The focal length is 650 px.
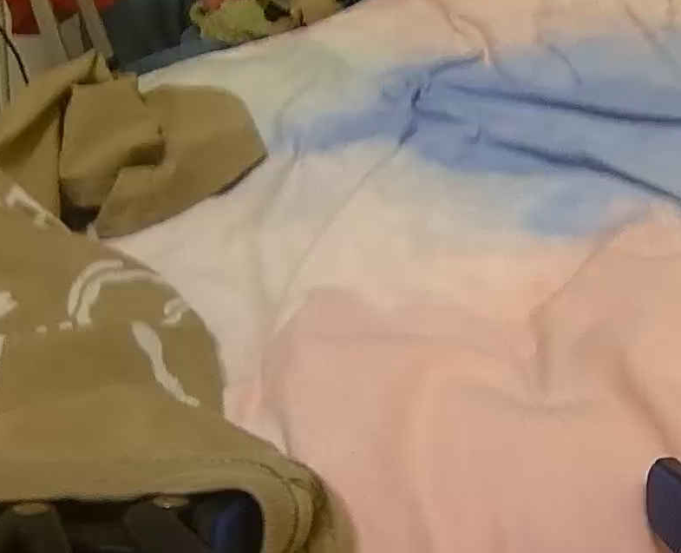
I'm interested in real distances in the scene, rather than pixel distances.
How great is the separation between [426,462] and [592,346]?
7.0 centimetres

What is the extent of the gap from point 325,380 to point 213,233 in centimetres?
12.0

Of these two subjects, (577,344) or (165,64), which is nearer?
(577,344)

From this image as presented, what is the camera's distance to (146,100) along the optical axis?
0.381m

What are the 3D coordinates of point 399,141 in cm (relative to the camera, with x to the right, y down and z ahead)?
(3.0, -7.3, 34.2)

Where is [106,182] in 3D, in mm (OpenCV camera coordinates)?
(-127, -50, 328)

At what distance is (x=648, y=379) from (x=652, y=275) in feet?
0.176

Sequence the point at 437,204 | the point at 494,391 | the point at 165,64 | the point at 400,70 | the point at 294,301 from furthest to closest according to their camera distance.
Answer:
the point at 165,64 > the point at 400,70 > the point at 437,204 > the point at 294,301 > the point at 494,391

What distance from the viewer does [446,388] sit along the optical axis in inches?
7.95

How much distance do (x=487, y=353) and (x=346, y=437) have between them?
57 mm

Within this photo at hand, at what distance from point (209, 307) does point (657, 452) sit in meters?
0.172

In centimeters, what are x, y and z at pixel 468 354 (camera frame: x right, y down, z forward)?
(4.3, 2.6, 21.2)

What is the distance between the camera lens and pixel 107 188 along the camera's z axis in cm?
32.7

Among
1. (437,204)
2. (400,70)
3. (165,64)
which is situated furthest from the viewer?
(165,64)

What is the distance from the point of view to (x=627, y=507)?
0.152 m

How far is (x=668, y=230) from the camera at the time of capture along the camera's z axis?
242 mm

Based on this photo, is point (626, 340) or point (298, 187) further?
point (298, 187)

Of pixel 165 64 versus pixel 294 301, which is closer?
pixel 294 301

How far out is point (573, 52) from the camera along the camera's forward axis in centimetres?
39.3

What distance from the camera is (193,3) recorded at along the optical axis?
1278 mm

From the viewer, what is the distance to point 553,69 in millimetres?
382

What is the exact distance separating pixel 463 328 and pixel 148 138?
20.6cm

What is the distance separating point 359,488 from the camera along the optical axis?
0.174 m
